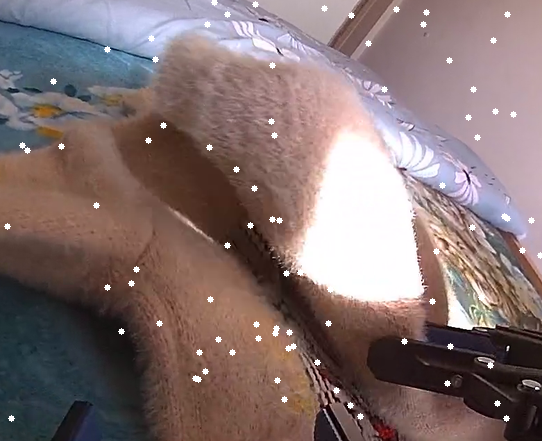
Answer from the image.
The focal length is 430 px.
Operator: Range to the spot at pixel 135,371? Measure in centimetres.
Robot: approx. 16.3 centimetres
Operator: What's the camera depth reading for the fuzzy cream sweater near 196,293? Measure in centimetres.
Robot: approx. 16.1 centimetres
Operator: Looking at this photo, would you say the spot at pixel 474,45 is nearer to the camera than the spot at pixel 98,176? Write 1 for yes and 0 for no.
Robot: 0
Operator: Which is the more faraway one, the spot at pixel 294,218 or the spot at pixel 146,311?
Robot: the spot at pixel 294,218
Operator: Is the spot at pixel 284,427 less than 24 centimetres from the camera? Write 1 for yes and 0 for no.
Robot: 1
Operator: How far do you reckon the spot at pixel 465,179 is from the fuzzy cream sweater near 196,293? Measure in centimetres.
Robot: approx. 81.2 centimetres
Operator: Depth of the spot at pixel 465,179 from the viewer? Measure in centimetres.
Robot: approx. 83.4 centimetres
